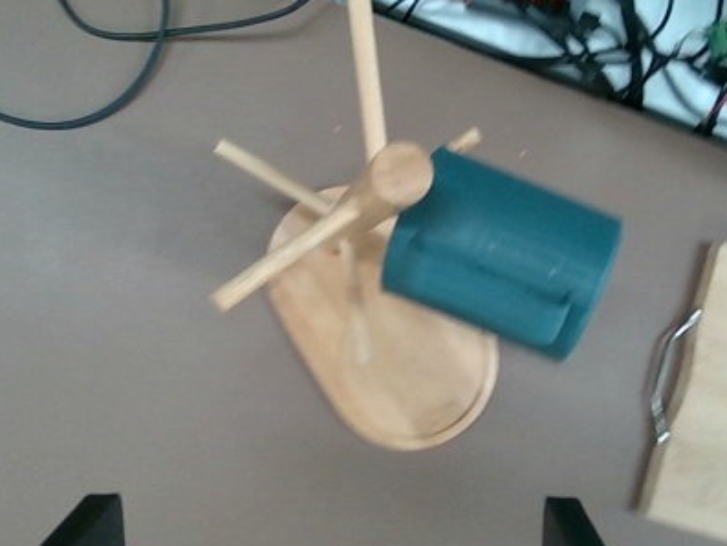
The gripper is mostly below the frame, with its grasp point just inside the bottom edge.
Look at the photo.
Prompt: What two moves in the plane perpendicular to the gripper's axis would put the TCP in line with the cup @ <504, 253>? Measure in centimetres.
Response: 6.6 cm right / 5.6 cm up

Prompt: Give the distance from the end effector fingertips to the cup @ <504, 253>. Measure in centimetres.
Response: About 17.8 cm

